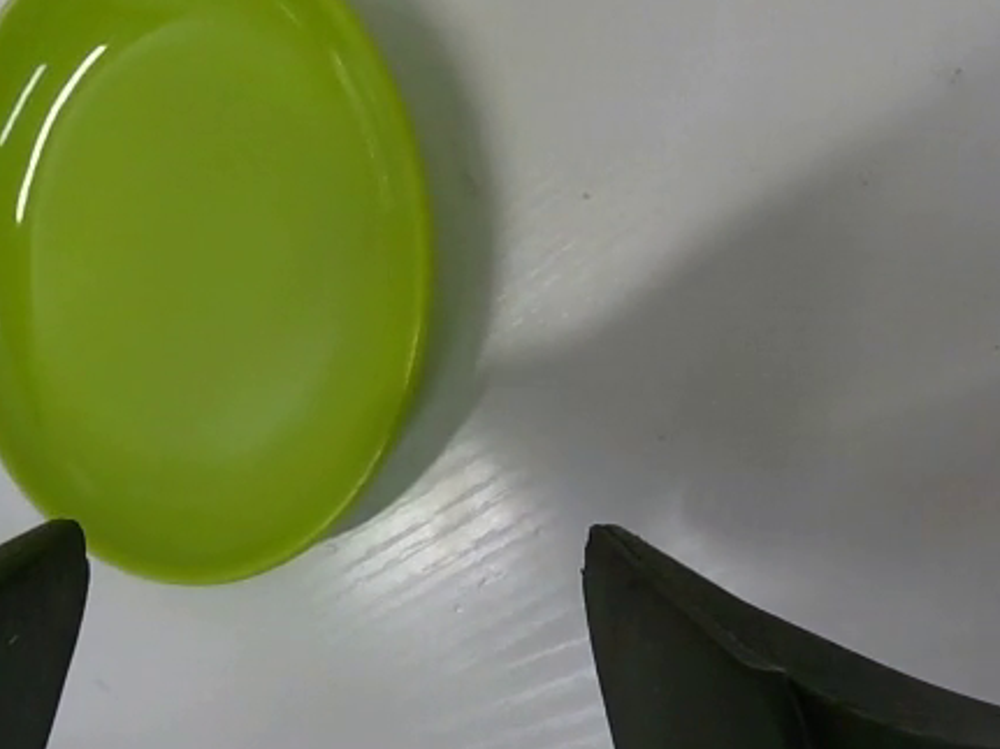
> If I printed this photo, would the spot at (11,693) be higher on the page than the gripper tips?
No
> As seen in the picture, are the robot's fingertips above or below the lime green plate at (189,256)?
Below
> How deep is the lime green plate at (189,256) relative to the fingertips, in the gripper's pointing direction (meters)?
0.09 meters
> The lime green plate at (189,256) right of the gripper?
No
